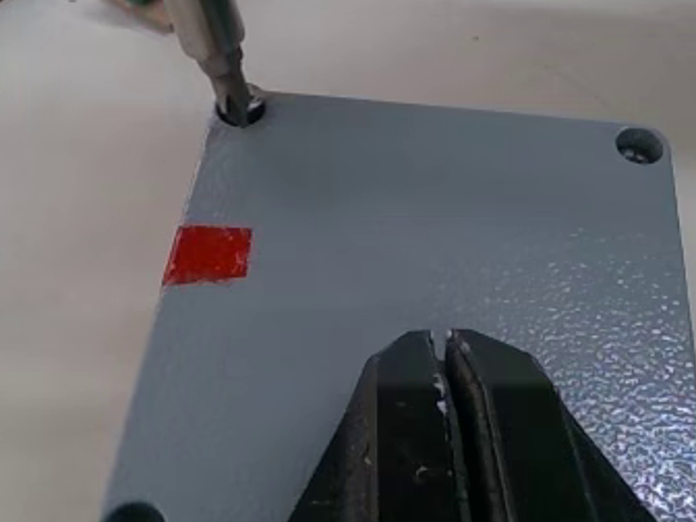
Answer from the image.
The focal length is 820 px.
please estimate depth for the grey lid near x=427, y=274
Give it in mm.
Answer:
Looks like 108 millimeters.
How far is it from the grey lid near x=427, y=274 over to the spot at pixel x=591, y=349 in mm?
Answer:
Close to 23 millimeters.
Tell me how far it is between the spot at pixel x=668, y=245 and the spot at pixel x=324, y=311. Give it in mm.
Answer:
Around 49 millimeters, point to point.
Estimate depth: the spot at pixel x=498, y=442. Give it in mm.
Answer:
That's 72 millimeters.
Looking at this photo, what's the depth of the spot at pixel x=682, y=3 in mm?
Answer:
I'd estimate 233 millimeters.
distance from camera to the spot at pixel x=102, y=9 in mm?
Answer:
It's 224 millimeters away.
